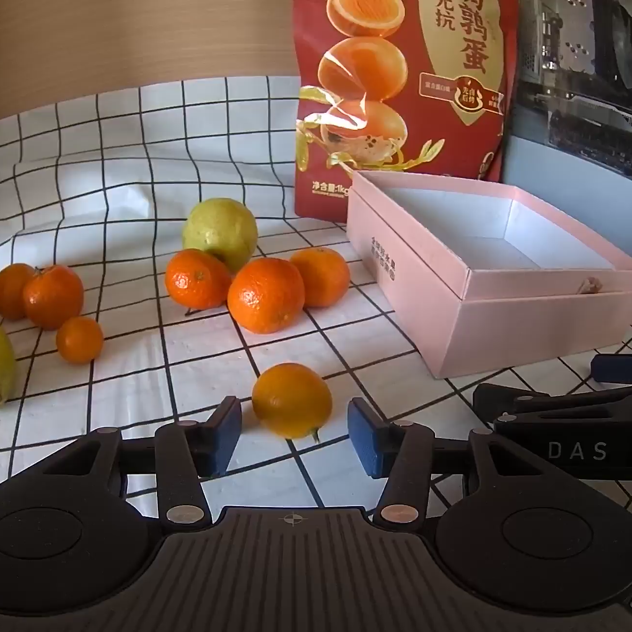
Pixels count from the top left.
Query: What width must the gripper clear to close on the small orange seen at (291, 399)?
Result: roughly 3.4 centimeters
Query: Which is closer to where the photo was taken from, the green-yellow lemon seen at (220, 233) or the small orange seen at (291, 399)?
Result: the small orange
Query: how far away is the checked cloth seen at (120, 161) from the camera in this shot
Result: roughly 30.2 centimeters
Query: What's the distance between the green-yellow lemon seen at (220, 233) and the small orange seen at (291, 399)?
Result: roughly 14.9 centimeters
